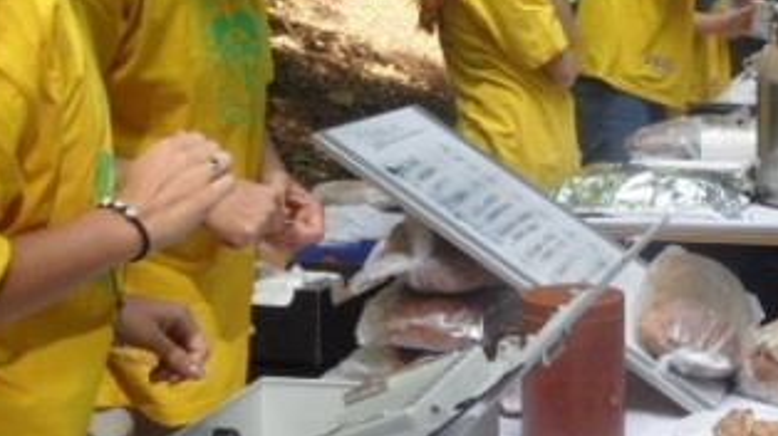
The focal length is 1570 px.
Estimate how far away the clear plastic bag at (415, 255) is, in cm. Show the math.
Edge pixels: (354, 276), (499, 283)
Physical span ≈ 19.4 cm
Span in the image = √((499 - 354)² + (283 - 276)²) = 145 px
Depth = focal length × physical span / span in the image = 1570 × 19.4 / 145 = 210.1 cm
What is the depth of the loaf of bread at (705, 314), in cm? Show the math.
Edge pixels: (639, 287), (748, 343)
Physical span ≈ 17.0 cm
Span in the image = √((748 - 639)² + (343 - 287)²) = 123 px
Depth = focal length × physical span / span in the image = 1570 × 17.0 / 123 = 217.0 cm
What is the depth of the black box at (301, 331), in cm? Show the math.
Edge pixels: (251, 313), (361, 313)
Physical span ≈ 20.1 cm
Span in the image = 361 - 251 = 110 px
Depth = focal length × physical span / span in the image = 1570 × 20.1 / 110 = 286.9 cm
